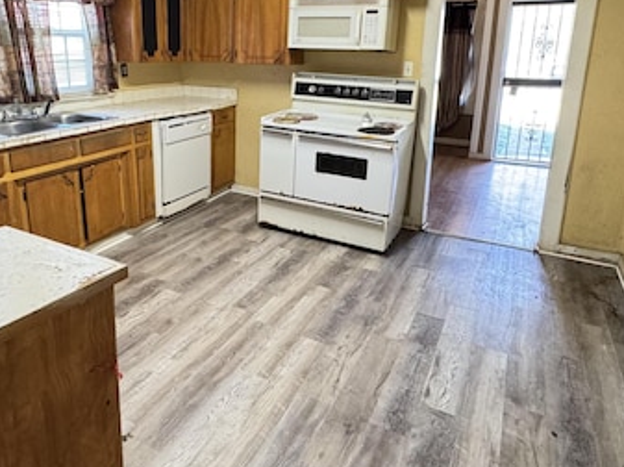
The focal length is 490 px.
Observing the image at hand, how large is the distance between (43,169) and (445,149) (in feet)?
17.4

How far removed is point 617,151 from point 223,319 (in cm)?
270

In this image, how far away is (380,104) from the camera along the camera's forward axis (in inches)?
147

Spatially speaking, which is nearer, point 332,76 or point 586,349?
point 586,349

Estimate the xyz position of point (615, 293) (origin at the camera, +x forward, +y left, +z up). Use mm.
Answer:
(3220, -1730, -311)

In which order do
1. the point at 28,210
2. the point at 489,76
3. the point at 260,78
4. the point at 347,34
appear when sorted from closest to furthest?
the point at 28,210, the point at 347,34, the point at 260,78, the point at 489,76

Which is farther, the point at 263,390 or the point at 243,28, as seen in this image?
the point at 243,28

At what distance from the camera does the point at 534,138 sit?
20.6 ft

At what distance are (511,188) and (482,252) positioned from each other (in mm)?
1837

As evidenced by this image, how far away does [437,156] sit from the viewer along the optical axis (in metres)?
6.50

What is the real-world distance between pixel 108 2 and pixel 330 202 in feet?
7.43

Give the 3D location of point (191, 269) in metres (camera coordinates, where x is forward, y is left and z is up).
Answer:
(3.10, 0.78, -0.21)

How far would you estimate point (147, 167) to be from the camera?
3474mm

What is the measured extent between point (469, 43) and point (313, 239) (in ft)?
13.5

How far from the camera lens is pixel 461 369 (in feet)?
7.99

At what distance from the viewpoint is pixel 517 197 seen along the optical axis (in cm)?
492

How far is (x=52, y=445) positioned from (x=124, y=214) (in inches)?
99.2

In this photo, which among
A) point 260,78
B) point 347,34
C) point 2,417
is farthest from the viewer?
point 260,78

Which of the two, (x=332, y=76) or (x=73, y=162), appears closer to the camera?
(x=73, y=162)

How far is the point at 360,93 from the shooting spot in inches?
148

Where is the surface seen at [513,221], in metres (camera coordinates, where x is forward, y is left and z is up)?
(4.29, -1.59, 0.14)

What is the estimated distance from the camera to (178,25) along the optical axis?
392 centimetres

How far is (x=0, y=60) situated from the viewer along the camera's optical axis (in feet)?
9.23
